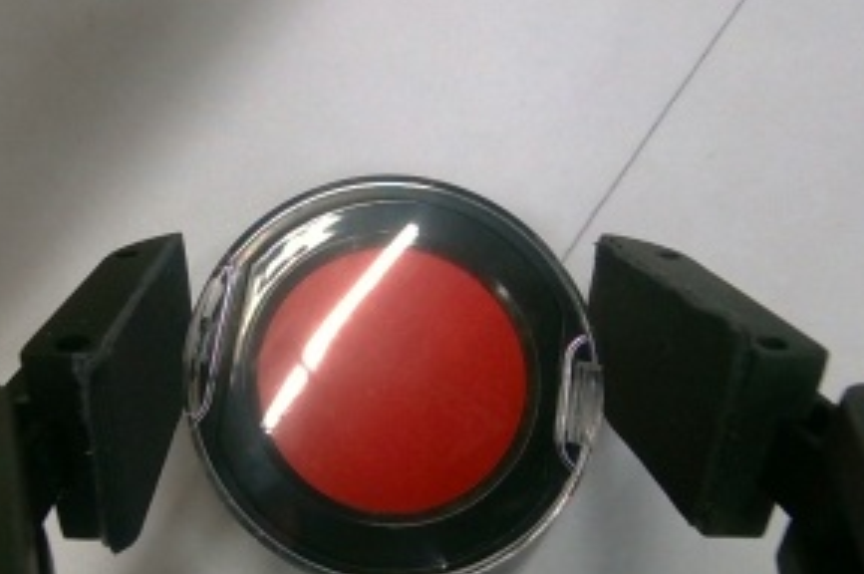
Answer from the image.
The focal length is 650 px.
> How far away does the red disc sit from the point where this was shot?
Options: 9cm | 2cm | 5cm | 3cm
9cm
> How broad is the red disc?
Options: 6cm | 4cm | 2cm
4cm
